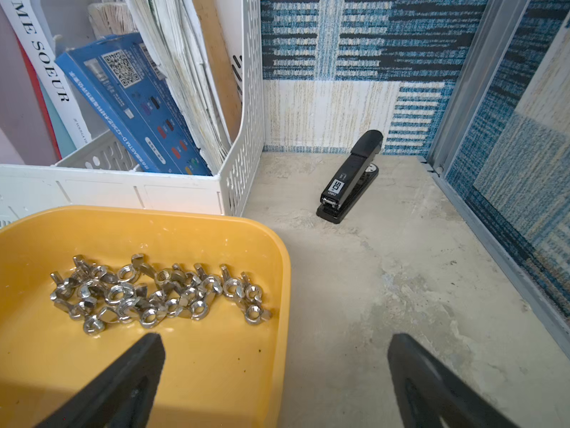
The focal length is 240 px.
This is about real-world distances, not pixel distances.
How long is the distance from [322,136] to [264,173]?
0.142 m

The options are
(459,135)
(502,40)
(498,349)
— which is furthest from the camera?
(459,135)

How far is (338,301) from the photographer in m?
0.232

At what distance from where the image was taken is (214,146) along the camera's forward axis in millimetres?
273

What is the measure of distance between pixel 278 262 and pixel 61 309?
20.3 centimetres

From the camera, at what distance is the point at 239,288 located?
0.221 metres

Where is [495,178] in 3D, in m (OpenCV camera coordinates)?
(0.287, -0.045, 0.340)

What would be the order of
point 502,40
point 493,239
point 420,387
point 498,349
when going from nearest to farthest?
point 420,387 < point 498,349 < point 493,239 < point 502,40

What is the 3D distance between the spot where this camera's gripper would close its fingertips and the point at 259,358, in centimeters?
11.2

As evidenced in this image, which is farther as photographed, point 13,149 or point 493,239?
point 493,239

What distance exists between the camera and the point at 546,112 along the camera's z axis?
282 mm

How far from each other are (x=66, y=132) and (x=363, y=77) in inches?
16.80

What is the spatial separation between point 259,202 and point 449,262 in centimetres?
23.9

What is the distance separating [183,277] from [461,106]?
470 millimetres

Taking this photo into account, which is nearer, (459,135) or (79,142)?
(79,142)

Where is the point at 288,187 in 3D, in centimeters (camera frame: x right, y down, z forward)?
(0.5, -3.9, 37.4)

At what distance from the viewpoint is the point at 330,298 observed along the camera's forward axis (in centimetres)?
23.4

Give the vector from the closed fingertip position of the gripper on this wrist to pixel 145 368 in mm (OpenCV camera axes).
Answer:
(-46, 1, -12)

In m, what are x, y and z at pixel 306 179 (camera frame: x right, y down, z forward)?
(0.034, -0.052, 0.390)

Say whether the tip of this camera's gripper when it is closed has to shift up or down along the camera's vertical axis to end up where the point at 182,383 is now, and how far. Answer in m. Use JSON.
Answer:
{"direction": "down", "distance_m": 0.067}

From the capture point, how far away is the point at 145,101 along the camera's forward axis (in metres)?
0.227

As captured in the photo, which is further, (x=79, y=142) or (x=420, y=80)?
(x=420, y=80)

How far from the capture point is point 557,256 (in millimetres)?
258

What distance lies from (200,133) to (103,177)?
10.1 centimetres

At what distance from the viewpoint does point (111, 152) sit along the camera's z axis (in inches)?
11.53

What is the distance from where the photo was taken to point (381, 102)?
0.423 metres

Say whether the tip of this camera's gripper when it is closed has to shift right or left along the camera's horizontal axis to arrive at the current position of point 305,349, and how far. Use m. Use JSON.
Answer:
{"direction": "right", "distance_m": 0.019}
